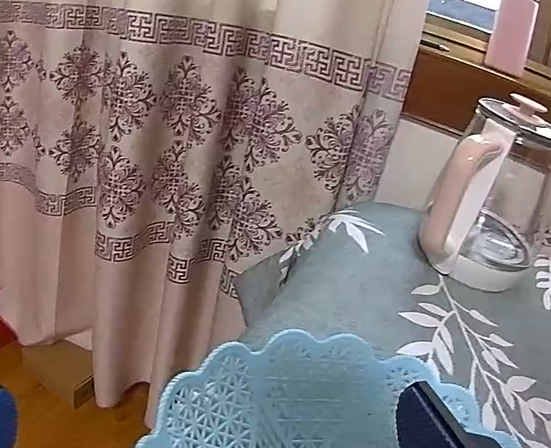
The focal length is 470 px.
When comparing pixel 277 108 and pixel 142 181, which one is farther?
pixel 142 181

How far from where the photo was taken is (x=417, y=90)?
68.1 centimetres

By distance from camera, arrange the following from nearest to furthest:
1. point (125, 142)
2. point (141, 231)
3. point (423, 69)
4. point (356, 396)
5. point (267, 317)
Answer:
point (356, 396) → point (267, 317) → point (423, 69) → point (125, 142) → point (141, 231)

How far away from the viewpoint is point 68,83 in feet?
2.73

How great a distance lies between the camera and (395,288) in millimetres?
434

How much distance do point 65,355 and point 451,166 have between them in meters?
1.03

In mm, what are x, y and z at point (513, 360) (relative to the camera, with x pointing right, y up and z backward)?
(222, -118, -381)

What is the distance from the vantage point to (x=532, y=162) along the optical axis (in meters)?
0.45

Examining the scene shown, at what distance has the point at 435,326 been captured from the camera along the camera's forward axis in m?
0.40

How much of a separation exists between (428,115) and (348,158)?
0.14 meters

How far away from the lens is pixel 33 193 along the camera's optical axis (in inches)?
38.21

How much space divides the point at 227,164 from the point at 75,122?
349 millimetres

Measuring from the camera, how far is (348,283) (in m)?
0.42

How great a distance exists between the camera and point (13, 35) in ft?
2.90

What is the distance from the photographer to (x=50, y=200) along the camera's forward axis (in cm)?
92.9

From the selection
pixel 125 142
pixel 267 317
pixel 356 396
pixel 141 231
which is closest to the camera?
pixel 356 396

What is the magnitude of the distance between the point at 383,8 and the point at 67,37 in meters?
0.58

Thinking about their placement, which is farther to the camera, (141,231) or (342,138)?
(141,231)

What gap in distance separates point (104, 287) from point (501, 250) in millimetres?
700

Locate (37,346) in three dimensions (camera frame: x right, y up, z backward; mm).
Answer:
(-613, -315, -1088)

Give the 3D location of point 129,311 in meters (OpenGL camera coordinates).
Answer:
(-0.292, -0.176, -0.911)

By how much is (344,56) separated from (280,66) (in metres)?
0.10

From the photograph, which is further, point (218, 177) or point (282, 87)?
point (218, 177)
